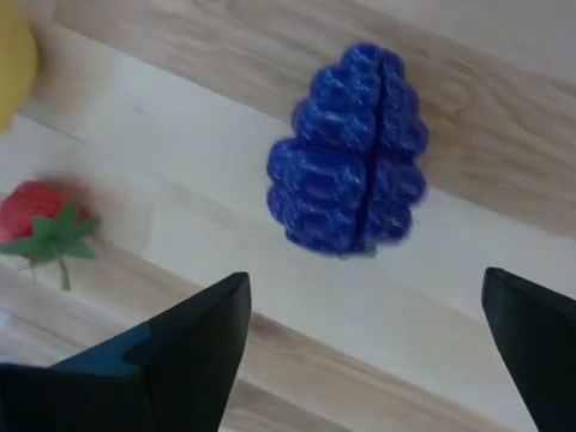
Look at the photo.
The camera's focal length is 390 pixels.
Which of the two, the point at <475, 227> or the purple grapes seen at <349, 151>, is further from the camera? Looks like the point at <475, 227>.
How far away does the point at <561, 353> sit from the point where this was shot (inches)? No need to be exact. The camera is 3in from the point at <561, 353>.
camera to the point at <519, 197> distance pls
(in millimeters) About 130mm.
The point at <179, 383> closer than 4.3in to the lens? yes
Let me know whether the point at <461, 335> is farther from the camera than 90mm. yes
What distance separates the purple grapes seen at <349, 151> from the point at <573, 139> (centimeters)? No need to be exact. Somewhere around 8cm.
